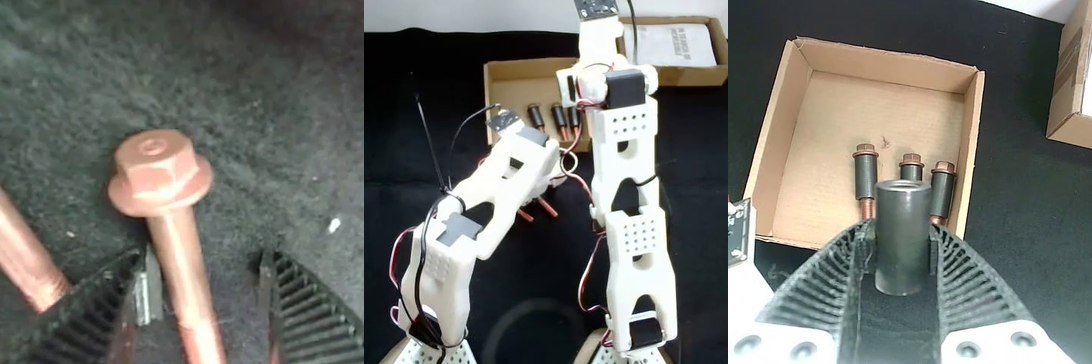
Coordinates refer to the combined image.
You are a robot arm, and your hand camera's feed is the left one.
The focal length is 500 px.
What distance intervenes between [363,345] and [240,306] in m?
0.055

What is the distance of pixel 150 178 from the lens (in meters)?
0.103

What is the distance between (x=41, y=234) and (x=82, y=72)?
44mm

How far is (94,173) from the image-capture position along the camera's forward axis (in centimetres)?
11.8

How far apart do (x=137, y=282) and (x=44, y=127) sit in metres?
0.041

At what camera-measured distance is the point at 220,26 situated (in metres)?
0.101

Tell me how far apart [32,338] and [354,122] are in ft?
0.262

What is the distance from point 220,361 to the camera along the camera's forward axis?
14.3cm

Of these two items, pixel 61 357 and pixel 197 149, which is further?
pixel 197 149

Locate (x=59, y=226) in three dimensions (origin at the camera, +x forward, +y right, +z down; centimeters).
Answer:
(12.6, -3.1, 1.1)

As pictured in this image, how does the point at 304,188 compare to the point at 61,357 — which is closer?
the point at 61,357

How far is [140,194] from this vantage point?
104 mm

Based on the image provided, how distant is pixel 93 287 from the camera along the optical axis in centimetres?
10.7

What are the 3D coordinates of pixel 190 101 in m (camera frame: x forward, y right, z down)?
(0.108, 0.002, -0.018)

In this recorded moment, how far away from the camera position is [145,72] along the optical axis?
10.6 cm

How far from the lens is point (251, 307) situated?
138 mm

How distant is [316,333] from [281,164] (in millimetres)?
41

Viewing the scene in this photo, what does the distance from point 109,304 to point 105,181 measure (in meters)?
0.030

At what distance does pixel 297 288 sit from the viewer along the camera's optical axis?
104 millimetres

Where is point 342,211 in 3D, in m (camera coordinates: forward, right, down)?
(0.121, 0.039, 0.007)
